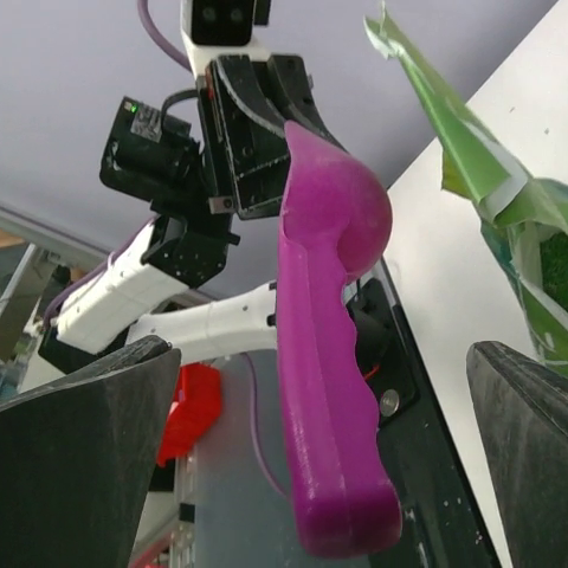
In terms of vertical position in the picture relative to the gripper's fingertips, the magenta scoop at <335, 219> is further up.
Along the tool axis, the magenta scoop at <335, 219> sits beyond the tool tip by 6.4 cm.
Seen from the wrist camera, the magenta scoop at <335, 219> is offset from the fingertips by 0.4 cm to the right.
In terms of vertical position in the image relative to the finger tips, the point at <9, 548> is further down.
